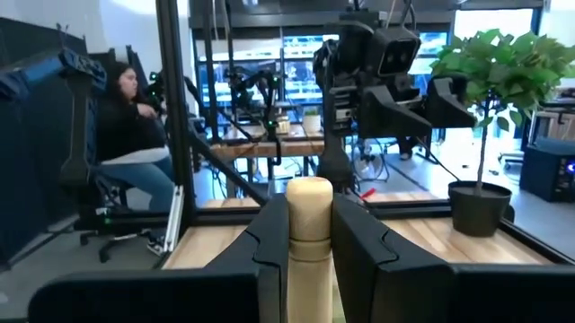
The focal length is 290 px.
Of point (552, 82) and the wooden handle near (309, 223), which one is farther from the camera?
Point (552, 82)
How far is point (29, 128) from me, looking through this camera?
Around 7.6 ft
Depth-wise, how much farther is point (42, 198) than point (409, 301)?
Around 7.8 ft
which is nearer, point (296, 138) or point (286, 30)
Point (296, 138)
Could you estimate how far point (179, 223) is from the camera?
Around 2.1 ft
